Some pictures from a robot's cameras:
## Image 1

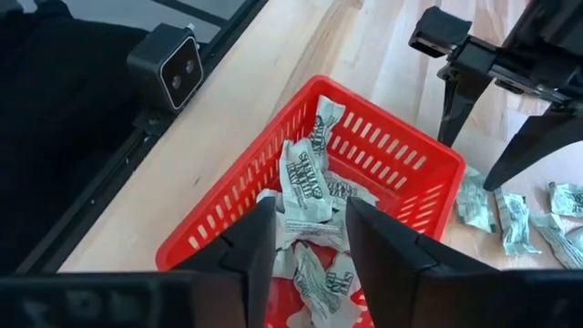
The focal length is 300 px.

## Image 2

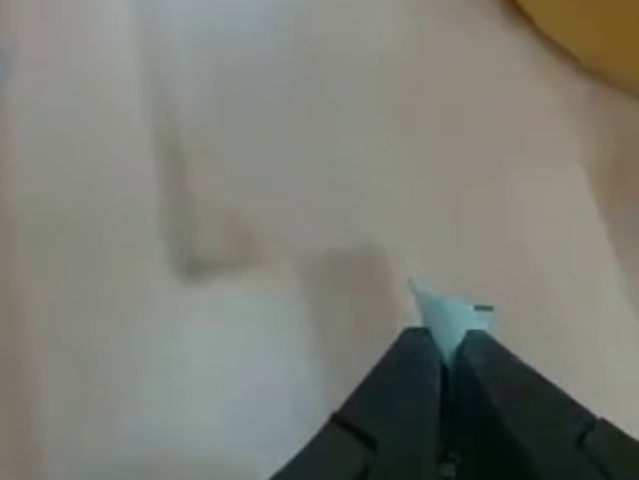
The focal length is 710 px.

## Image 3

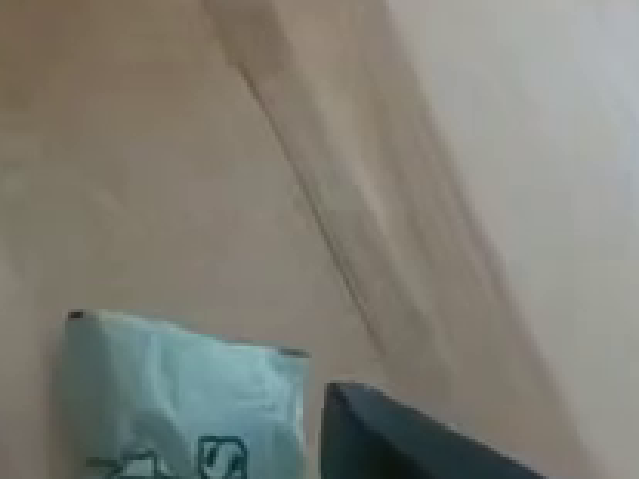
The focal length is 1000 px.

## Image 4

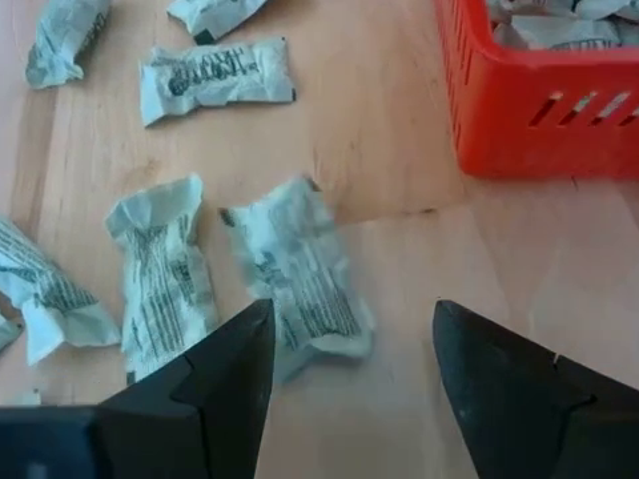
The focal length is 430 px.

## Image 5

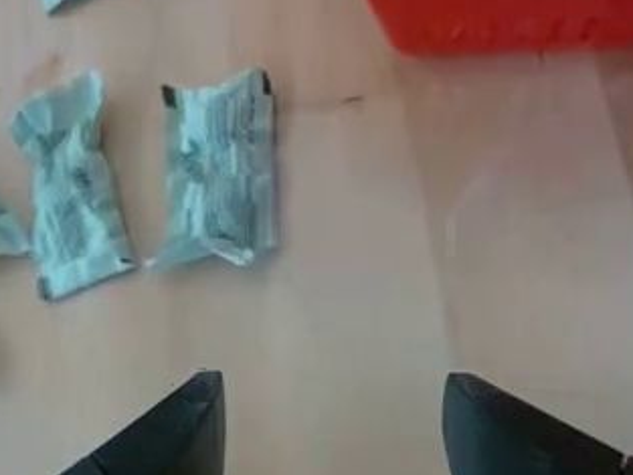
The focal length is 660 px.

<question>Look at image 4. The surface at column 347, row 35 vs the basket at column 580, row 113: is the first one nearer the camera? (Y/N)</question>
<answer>N</answer>
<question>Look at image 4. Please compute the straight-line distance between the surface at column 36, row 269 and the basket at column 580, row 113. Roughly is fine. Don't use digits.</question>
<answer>fourteen centimetres</answer>
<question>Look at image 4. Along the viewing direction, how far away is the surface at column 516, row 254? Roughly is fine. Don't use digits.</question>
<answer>twelve centimetres</answer>
